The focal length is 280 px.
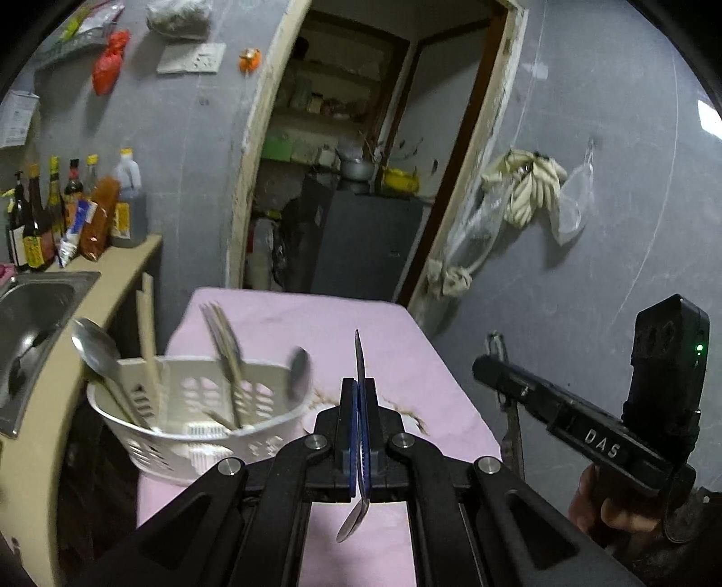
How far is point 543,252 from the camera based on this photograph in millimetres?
708

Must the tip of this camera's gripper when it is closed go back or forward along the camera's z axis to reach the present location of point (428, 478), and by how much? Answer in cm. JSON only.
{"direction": "back", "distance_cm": 6.8}

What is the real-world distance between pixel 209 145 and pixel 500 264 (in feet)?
3.20

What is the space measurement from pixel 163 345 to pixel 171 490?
797 mm

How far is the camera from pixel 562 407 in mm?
99

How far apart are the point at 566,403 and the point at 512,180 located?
849 millimetres

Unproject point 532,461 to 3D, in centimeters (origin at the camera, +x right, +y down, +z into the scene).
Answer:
(56.9, 47.5, 67.6)

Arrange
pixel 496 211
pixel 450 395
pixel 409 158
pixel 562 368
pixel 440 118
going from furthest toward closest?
1. pixel 409 158
2. pixel 440 118
3. pixel 496 211
4. pixel 562 368
5. pixel 450 395

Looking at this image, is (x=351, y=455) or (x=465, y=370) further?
(x=465, y=370)

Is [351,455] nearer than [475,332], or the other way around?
[351,455]

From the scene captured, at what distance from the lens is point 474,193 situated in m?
0.86

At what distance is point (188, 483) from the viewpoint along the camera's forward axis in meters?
0.20

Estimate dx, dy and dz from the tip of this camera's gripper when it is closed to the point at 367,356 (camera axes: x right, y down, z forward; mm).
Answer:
(20, 38, 343)

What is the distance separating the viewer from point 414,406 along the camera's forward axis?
16.06 inches

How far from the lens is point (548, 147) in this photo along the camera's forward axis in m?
0.63

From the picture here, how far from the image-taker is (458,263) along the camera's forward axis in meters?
0.98

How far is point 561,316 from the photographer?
25.70 inches

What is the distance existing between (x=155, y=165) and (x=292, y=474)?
80.0cm

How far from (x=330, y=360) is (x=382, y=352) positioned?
4.09 inches

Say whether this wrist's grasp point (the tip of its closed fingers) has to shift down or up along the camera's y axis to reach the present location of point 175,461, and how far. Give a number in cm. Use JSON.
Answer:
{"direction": "down", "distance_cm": 8.9}

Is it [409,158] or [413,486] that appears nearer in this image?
[413,486]

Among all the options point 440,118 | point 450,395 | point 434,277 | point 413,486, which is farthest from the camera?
point 440,118

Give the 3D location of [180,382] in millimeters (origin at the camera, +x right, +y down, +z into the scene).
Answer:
(-162, 62, 214)

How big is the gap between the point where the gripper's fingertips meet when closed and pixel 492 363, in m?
0.09

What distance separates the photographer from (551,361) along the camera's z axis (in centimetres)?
67.7

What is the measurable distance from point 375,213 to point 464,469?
1.25m

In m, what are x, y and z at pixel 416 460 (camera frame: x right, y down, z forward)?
(0.017, 0.042, 0.070)
